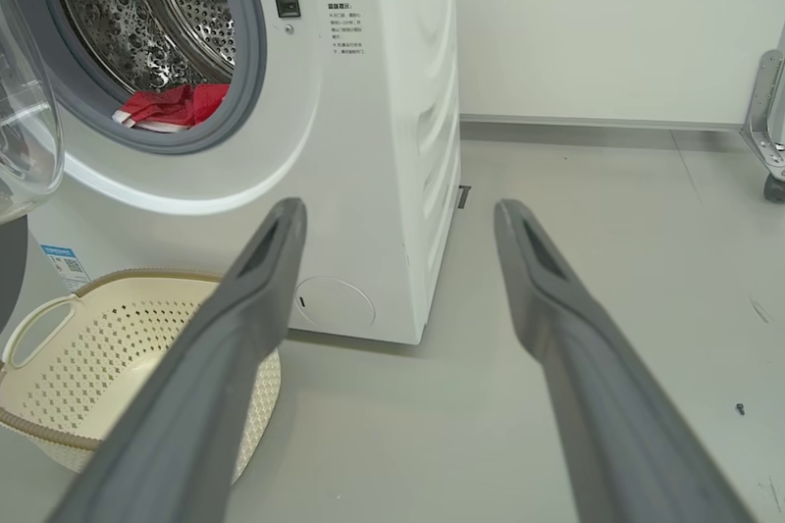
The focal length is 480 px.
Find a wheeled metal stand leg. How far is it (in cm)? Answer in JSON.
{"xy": [770, 75], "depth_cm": 81.4}
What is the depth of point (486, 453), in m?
0.491
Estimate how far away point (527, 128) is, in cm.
108.0
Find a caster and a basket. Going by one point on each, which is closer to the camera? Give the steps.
Caster: at (779, 190), depth ≈ 75.7 cm
Basket: at (55, 396), depth ≈ 53.8 cm
Comparison: 53.8 < 75.7
Closer to the camera: basket
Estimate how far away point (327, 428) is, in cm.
53.9
